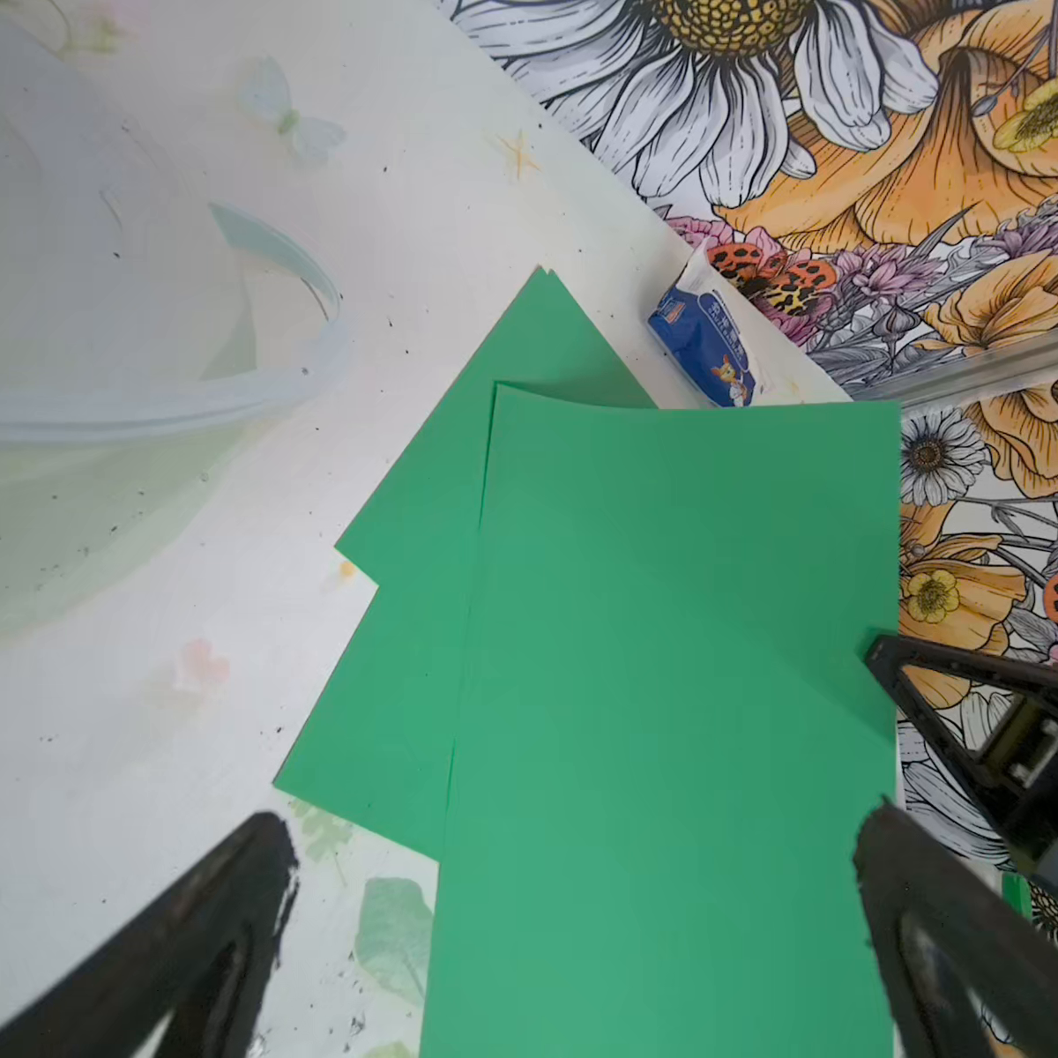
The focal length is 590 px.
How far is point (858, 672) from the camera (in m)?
0.270
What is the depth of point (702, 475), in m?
0.301
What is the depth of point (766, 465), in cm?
29.5
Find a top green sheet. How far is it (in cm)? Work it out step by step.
Pixel: (674, 747)
Opposite edges: (459, 722), (894, 730)
Size in the image = √((894 - 459)² + (730 - 722)²) = 435 px
Real size ≈ 19.5 cm
Depth = focal length · real size / size in the image = 590 · 19.5 / 435 = 26.4 cm
